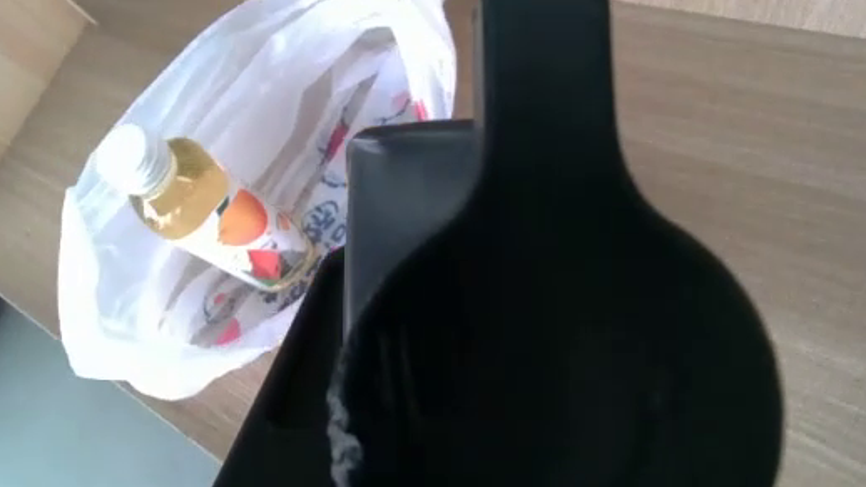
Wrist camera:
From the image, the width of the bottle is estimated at 6cm.
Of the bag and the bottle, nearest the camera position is the bottle.
